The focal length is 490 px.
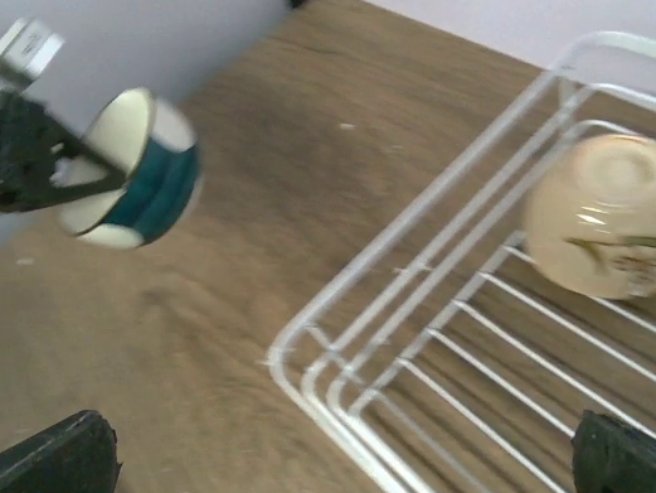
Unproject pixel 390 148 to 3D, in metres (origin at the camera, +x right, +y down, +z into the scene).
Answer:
(0.060, -0.093, 0.472)

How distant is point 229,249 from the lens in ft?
1.496

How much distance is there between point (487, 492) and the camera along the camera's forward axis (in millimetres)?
294

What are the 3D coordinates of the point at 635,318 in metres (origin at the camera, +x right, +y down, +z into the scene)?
(0.206, 0.048, 0.322)

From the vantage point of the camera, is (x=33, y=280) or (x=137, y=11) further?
(x=137, y=11)

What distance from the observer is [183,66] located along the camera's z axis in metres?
0.657

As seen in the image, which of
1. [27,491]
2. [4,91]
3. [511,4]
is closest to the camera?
[27,491]

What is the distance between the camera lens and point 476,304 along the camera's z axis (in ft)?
1.191

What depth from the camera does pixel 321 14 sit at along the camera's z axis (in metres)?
0.627

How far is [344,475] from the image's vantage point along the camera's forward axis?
32.2cm

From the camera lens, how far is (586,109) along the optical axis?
43.6 centimetres

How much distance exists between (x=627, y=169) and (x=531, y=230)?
0.067 m

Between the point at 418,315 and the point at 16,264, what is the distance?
428 mm

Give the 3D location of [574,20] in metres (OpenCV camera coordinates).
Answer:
(0.210, -0.191, 0.417)

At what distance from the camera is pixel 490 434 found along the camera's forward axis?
307 mm

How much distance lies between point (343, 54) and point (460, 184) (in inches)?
9.42

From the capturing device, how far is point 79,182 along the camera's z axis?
33.0 cm

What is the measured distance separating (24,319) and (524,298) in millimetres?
456

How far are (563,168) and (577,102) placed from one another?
162mm

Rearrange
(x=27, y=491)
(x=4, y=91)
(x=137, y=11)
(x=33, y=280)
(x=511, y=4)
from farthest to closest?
1. (x=137, y=11)
2. (x=33, y=280)
3. (x=511, y=4)
4. (x=4, y=91)
5. (x=27, y=491)

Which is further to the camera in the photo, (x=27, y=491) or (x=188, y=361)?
(x=188, y=361)

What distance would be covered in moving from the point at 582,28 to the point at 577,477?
0.430 meters

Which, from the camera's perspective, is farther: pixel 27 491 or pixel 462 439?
pixel 462 439
